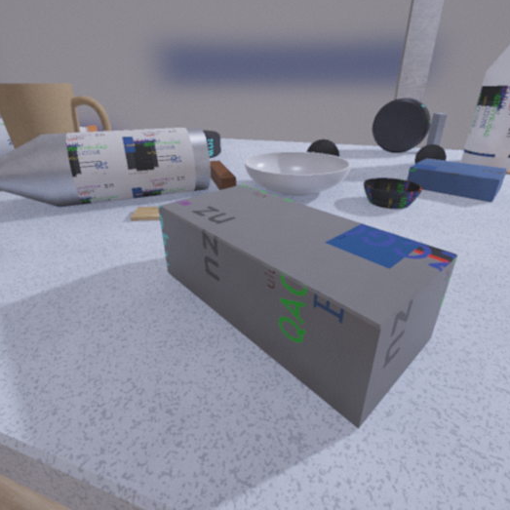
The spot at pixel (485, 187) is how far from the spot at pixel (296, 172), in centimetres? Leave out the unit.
19.0
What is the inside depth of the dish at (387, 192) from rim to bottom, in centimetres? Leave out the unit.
1.5
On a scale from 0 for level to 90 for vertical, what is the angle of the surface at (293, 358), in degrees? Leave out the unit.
90
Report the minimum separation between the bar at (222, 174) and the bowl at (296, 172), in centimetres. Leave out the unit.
1.2
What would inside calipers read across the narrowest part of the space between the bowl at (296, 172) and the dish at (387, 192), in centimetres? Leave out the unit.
1.7
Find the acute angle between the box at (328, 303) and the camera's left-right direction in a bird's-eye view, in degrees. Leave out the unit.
48
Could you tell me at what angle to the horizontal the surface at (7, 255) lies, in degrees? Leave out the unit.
0
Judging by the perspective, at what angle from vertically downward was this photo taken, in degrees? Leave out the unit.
61
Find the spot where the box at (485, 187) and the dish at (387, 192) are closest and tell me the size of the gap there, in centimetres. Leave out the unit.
3.9
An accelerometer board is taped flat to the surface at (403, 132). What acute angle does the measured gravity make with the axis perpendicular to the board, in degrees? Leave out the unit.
90
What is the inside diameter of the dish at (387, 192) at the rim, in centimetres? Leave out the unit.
4.9
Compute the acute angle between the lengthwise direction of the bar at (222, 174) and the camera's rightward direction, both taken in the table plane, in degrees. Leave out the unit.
72
